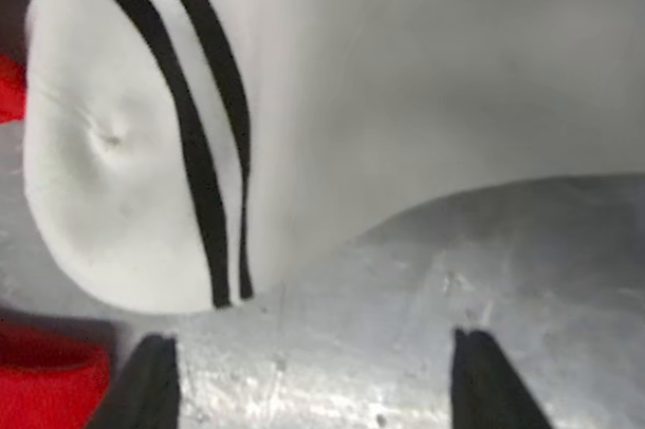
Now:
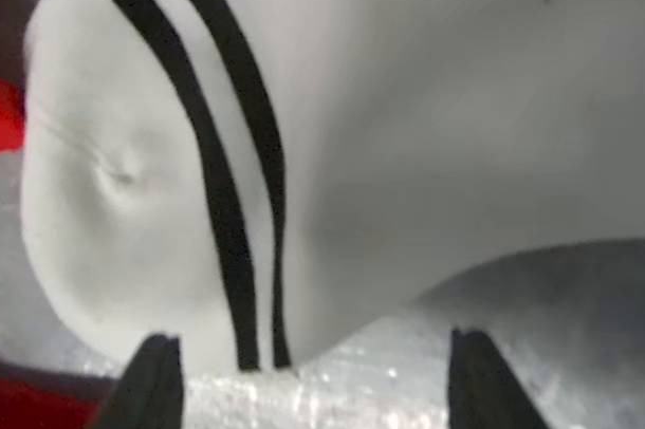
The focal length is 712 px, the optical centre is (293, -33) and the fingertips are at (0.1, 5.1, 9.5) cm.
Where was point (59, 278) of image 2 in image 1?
[57, 227]
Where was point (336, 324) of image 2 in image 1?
[295, 260]
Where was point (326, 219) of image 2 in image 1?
[286, 169]
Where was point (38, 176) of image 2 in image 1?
[38, 136]
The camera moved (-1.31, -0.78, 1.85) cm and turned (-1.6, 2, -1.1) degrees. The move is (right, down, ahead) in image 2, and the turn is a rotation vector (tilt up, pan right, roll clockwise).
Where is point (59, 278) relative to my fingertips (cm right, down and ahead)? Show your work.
Match in image 1: (57, 227)
Lens distortion: small
With the camera's turn undone = (57, 227) rotated by (1.6, -2, 1.1) degrees = (27, 203)
Disparity in y = 203 - 278 = -75 px
Pixels from centre = 203 - (-33) = 236 px
Depth = (focal length * move down - pixels from centre * move ahead) / disparity = (712 * (-0.78) - 236 * 1.85) / (-75) = (-555.36 - 436.6) / (-75) = -991.96 / (-75) = 13.2 cm
Right of the camera ≈ -4.4 cm
Down from the camera ≈ 5.4 cm
From the fingertips = (right, down, depth) - fingertips = (-4.4, 5.4, 13.2) - (0.1, 5.1, 9.5) = (-4.5, 0.3, 3.7) cm
Between the fingers? no
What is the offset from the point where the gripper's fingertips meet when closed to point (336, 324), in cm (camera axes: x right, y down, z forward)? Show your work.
Match in image 1: (295, 260)
Lens distortion: small
With the camera's turn undone = (295, 260) rotated by (1.6, -2, 1.1) degrees = (265, 237)
Disparity in y = 237 - 324 = -87 px
Pixels from centre = 237 - (-33) = 270 px
Depth = (focal length * move down - pixels from centre * move ahead) / disparity = (712 * (-0.78) - 270 * 1.85) / (-87) = (-555.36 - 499.5) / (-87) = -1054.86 / (-87) = 12.1 cm
Right of the camera ≈ 0.7 cm
Down from the camera ≈ 5.7 cm
From the fingertips = (right, down, depth) - fingertips = (0.7, 5.7, 12.1) - (0.1, 5.1, 9.5) = (0.6, 0.6, 2.6) cm
Between the fingers? no
